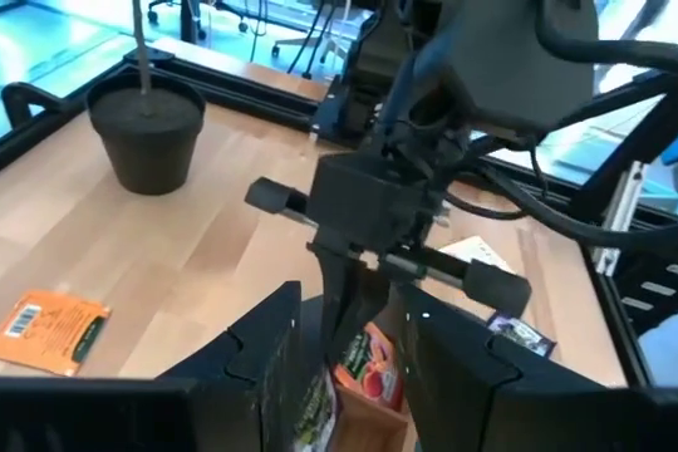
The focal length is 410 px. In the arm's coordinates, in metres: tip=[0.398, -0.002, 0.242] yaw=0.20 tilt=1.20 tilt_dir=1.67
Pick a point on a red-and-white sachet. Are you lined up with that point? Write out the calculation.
Red-and-white sachet: pixel (368, 362)
Spot straight below the gripper: below the picture
Gap right in the picture ≈ 0.099 m
Gap up in the picture ≈ 0.113 m
Picture right, in the arm's axes = (cos(yaw), sin(yaw)) = (cos(0.20), sin(0.20)) = (0.980, 0.199)
Picture up, in the arm's axes = (-sin(yaw), cos(yaw)) = (-0.199, 0.980)
Move = gap right * picture right + gap up * picture up = 0.099 * (0.980, 0.199) + 0.113 * (-0.199, 0.980) = (0.075, 0.130) m
Goal = tip + move = (0.398, -0.002) + (0.075, 0.130) = (0.473, 0.128) m
Length of the move = sqrt(0.075^2 + 0.130^2) = 0.150 m
Lined up (within 0.02 m)? 0.150 >= 0.02, so no
